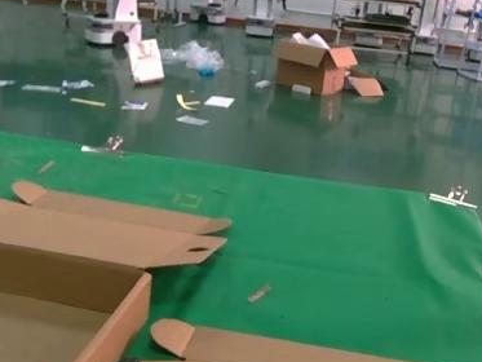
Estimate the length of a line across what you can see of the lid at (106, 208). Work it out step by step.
Actual size ~ 29.3 cm
Edge pixels: (15, 191), (223, 230)
Apparent size = sqrt((223 - 15)**2 + (230 - 191)**2) = 212 px
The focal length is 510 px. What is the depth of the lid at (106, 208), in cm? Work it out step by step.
Distance from the camera = focal length * actual size / apparent size = 510 * 29.3 / 212 = 70.5 cm
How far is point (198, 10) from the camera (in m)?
7.37
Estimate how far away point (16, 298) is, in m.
0.50
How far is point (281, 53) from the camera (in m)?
4.50
